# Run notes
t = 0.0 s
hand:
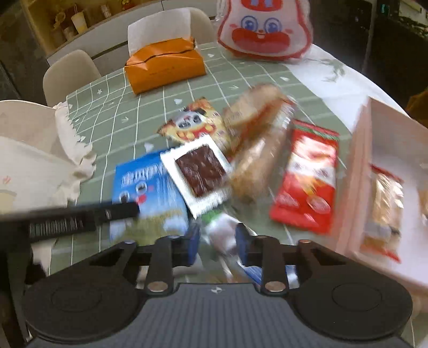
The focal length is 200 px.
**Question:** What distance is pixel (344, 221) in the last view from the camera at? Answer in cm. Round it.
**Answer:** Roughly 11 cm.

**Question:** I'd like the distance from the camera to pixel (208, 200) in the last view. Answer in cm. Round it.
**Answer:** 19 cm.

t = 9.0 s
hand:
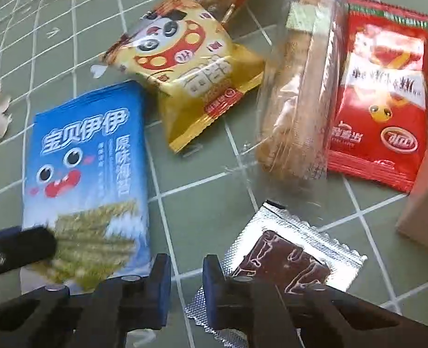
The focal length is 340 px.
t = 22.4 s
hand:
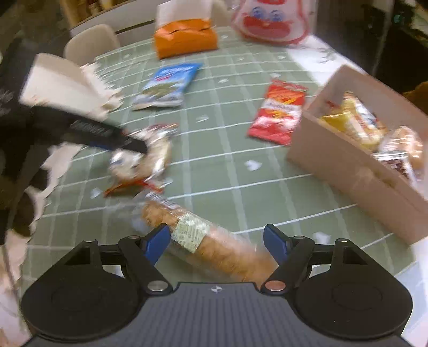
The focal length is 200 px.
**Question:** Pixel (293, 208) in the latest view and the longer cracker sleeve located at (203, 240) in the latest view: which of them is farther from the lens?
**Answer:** Pixel (293, 208) in the latest view lies farther out.

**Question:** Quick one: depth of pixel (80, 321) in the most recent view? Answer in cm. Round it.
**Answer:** I'd estimate 3 cm.

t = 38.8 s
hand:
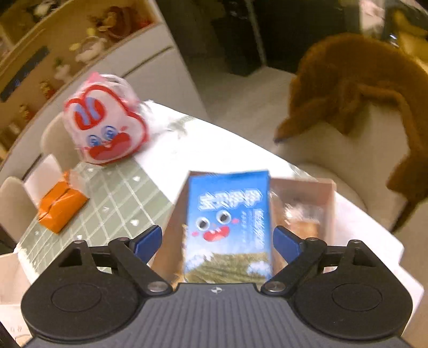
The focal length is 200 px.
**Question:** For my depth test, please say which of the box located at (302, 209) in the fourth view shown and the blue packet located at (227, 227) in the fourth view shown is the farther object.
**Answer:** The box.

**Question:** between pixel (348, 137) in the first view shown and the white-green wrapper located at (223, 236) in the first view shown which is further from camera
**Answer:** Pixel (348, 137) in the first view shown.

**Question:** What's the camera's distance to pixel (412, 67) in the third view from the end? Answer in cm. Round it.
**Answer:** 18 cm, roughly.

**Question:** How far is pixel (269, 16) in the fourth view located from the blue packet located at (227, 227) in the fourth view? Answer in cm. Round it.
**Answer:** About 210 cm.

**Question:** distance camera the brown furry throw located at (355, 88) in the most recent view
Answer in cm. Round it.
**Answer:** About 36 cm from the camera.

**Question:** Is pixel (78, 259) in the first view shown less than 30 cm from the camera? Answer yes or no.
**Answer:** Yes

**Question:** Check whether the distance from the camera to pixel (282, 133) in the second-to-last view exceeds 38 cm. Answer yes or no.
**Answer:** No

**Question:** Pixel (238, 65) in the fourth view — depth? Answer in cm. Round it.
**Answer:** Estimated at 197 cm.

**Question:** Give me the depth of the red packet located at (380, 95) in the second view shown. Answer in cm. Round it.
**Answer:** Estimated at 18 cm.

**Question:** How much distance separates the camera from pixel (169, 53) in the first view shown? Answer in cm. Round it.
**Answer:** 32 cm or so.

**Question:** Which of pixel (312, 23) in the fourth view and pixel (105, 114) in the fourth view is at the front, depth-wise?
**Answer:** Pixel (105, 114) in the fourth view, by the look of it.

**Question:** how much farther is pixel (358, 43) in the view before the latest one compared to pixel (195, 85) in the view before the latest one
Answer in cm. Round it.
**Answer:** Approximately 99 cm.

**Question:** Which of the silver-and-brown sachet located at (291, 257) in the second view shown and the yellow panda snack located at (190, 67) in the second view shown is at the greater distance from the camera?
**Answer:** Farther: the yellow panda snack

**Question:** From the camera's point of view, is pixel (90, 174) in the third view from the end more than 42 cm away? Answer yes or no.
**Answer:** No

